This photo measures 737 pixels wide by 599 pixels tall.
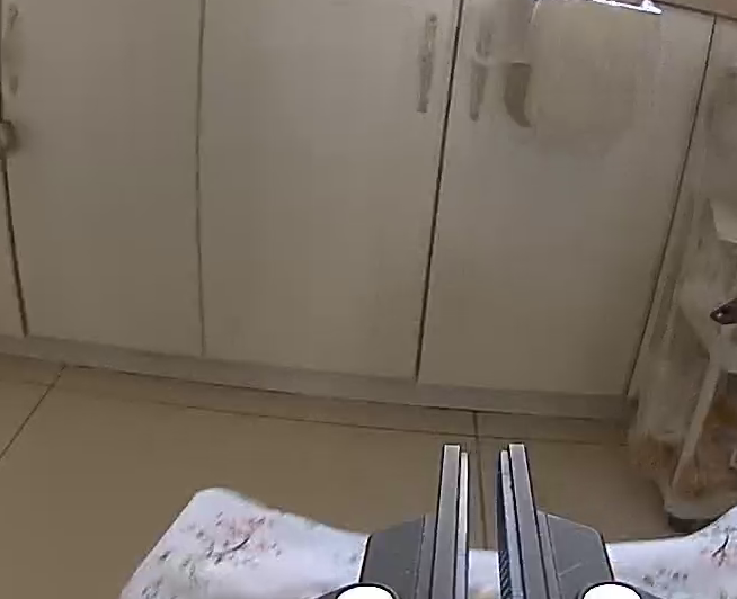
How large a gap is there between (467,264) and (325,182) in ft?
0.818

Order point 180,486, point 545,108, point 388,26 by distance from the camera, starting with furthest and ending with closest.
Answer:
point 180,486 → point 388,26 → point 545,108

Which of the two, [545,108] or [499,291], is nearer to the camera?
[545,108]

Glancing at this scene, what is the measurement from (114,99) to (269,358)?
49.7 cm

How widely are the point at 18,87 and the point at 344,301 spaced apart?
25.36 inches

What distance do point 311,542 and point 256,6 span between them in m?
0.766

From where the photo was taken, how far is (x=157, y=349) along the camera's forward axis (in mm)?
1187

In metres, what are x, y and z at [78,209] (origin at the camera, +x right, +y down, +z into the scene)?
(-0.484, -0.144, 1.074)

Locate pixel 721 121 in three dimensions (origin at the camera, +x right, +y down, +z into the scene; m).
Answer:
(0.482, -0.250, 0.847)

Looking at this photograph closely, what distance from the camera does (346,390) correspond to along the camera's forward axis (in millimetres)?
1195

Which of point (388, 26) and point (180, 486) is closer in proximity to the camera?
point (388, 26)

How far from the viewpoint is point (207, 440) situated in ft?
3.620

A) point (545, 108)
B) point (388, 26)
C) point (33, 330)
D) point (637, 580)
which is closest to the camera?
point (637, 580)

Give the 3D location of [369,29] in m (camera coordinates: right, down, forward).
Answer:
(-0.007, -0.373, 0.914)

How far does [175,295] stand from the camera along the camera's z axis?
3.711ft

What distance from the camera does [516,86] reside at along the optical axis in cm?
86.9

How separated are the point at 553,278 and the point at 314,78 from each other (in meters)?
0.474

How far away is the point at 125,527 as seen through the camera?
36.15 inches

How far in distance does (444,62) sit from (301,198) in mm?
293

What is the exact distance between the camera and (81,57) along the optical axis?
959 millimetres

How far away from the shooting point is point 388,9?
0.898 meters

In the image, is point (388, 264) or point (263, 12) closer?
point (263, 12)

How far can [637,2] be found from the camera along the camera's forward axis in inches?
30.45
